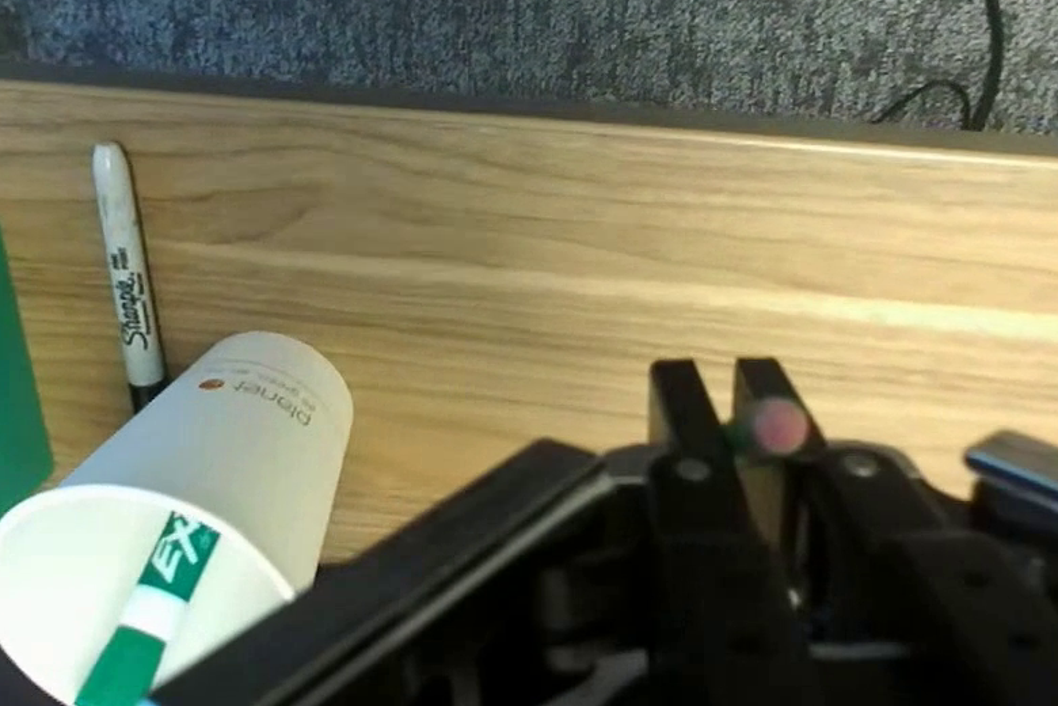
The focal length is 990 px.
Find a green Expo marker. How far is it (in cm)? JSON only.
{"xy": [121, 678], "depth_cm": 27.5}
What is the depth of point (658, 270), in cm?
32.5
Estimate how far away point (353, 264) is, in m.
0.334
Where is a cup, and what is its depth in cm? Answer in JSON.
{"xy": [229, 451], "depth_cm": 27.1}
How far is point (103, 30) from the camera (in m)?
1.109
